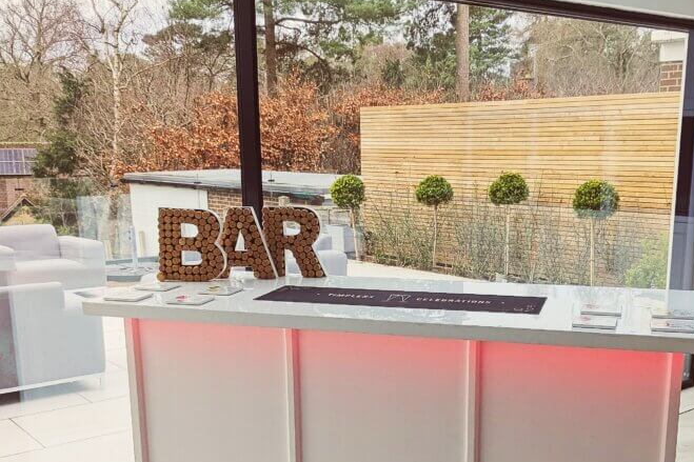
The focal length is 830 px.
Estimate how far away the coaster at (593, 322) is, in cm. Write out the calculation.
Edges: (572, 319), (619, 322)
True size ≈ 11.7 cm
Apparent size = √((619 − 572)² + (322 − 319)²) = 47 px
Depth = focal length × true size ÷ apparent size = 830 × 11.7 ÷ 47 = 206.6 cm
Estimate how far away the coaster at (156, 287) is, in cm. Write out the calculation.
Edges: (136, 288), (181, 286)
True size ≈ 14.0 cm
Apparent size = √((181 − 136)² + (288 − 286)²) = 45 px
Depth = focal length × true size ÷ apparent size = 830 × 14.0 ÷ 45 = 258.2 cm
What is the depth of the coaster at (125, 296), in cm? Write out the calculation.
Edges: (104, 297), (152, 295)
True size ≈ 14.2 cm
Apparent size = √((152 − 104)² + (297 − 295)²) = 48 px
Depth = focal length × true size ÷ apparent size = 830 × 14.2 ÷ 48 = 245.5 cm
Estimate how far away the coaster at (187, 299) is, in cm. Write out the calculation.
Edges: (169, 299), (214, 299)
True size ≈ 13.0 cm
Apparent size = 214 − 169 = 45 px
Depth = focal length × true size ÷ apparent size = 830 × 13.0 ÷ 45 = 239.8 cm
